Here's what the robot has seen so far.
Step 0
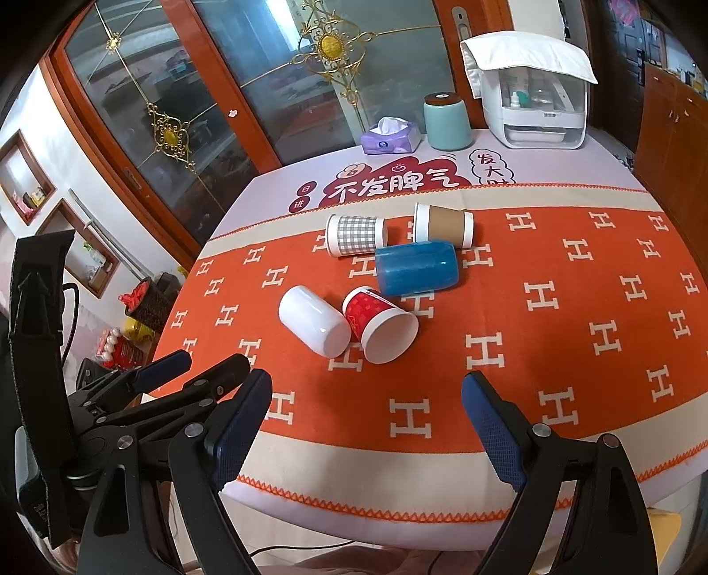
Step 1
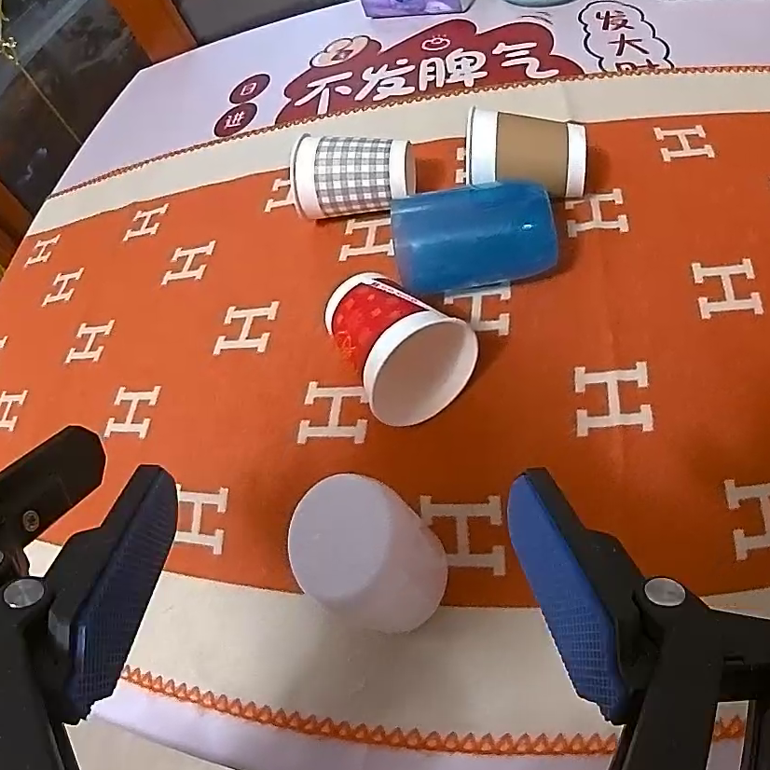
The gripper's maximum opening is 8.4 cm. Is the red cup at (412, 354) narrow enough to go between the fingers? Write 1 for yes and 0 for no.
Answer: 1
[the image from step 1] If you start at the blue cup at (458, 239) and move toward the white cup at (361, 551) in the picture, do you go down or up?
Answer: down
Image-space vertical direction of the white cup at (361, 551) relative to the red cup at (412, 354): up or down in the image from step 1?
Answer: down
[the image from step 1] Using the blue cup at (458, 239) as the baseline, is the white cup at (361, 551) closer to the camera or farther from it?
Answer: closer
